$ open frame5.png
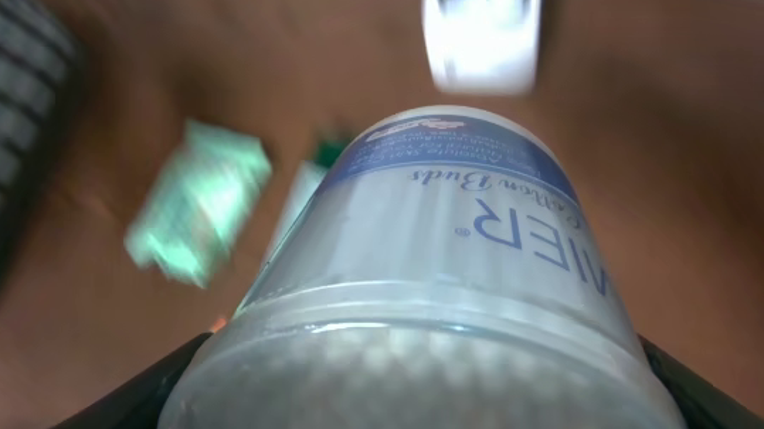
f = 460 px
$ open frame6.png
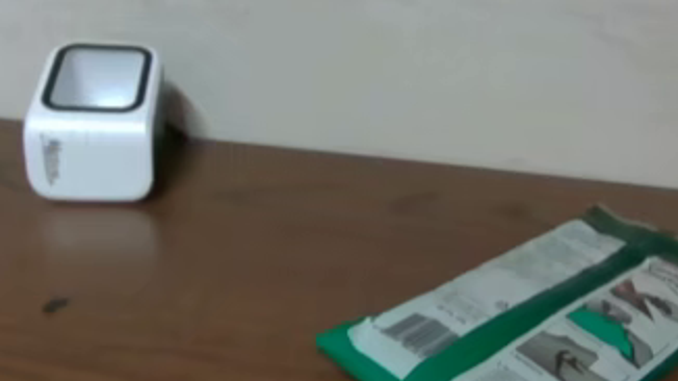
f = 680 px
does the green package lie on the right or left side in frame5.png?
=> left
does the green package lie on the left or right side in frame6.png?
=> right
